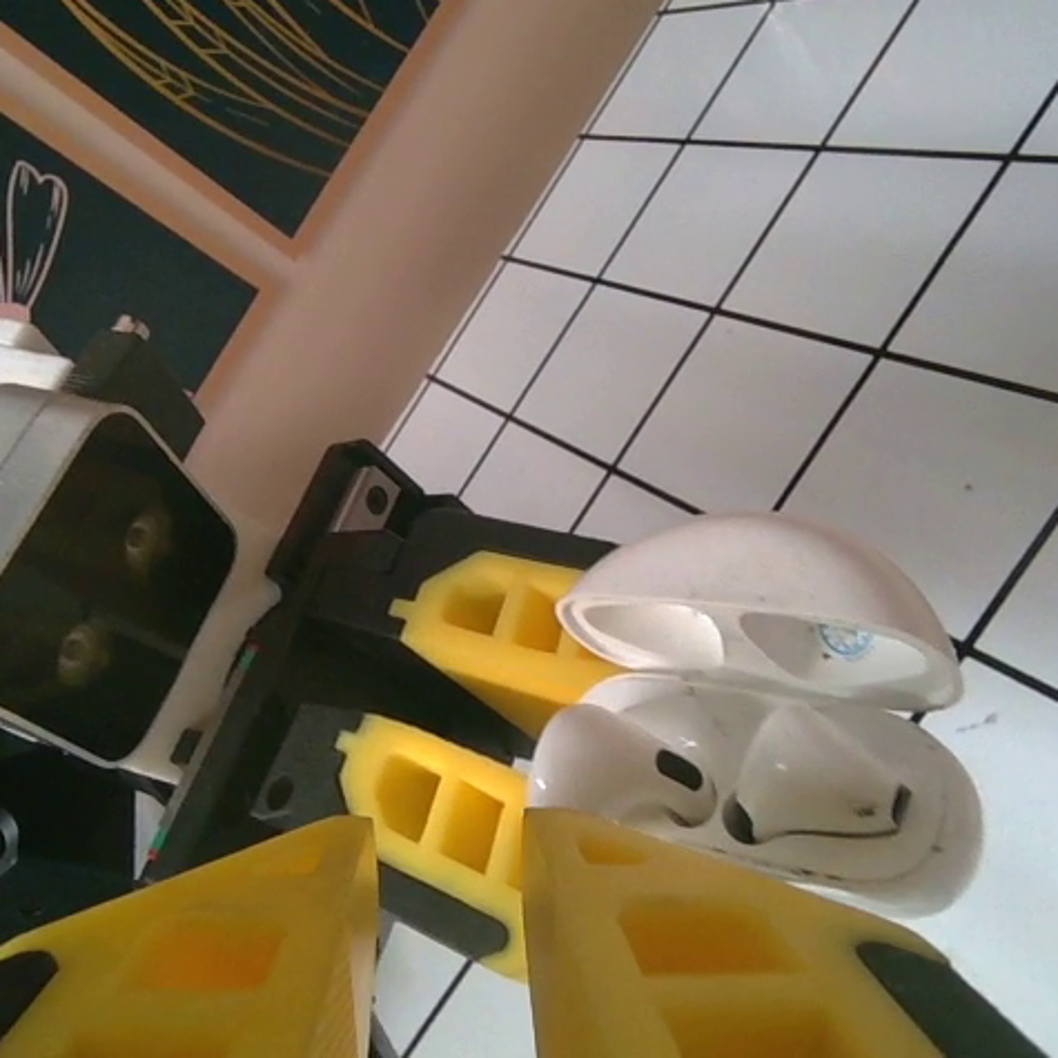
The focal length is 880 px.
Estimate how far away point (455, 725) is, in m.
0.164
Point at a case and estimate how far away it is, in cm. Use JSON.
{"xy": [907, 845], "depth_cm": 9.5}
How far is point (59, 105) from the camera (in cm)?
53.2
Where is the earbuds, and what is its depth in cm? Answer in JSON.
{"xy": [640, 769], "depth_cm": 10.3}
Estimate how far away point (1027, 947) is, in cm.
27.2
